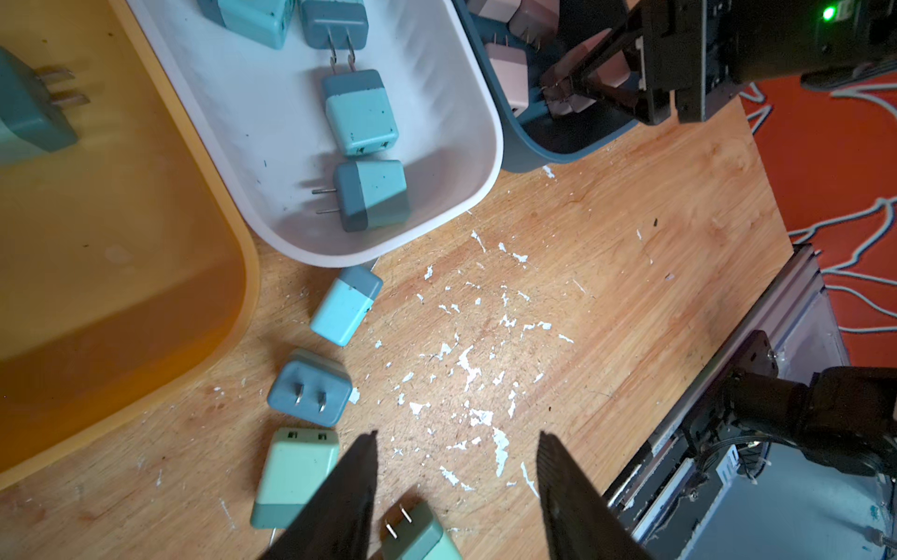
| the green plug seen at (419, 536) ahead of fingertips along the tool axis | 0.052 m. |
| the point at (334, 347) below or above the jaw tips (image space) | Above. |
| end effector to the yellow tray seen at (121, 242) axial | 0.106 m. |
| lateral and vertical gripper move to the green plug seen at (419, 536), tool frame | Left 0.023 m and down 0.160 m. |
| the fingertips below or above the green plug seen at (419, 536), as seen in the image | Above. |
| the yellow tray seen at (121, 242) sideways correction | Left 0.191 m. |
